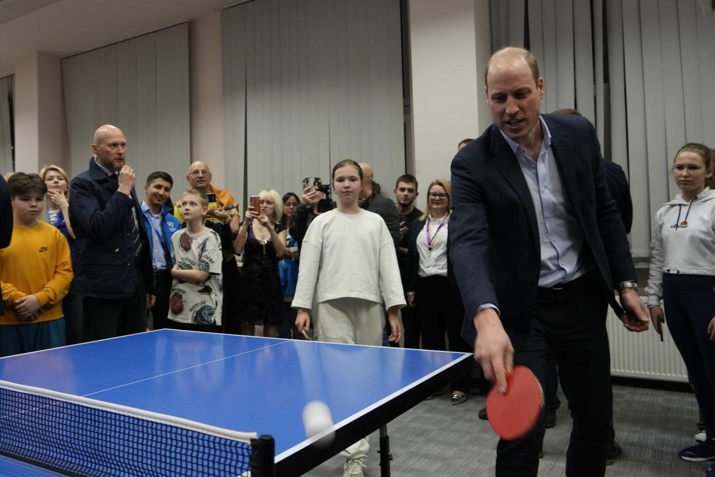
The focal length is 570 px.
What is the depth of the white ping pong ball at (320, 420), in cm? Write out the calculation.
Opposite edges: (312, 400), (322, 446)
Physical size ≈ 10.5 cm
Apparent size = √((322 - 312)² + (446 - 400)²) = 47 px
Distance from the camera = focal length · physical size / apparent size = 570 · 10.5 / 47 = 127.3 cm
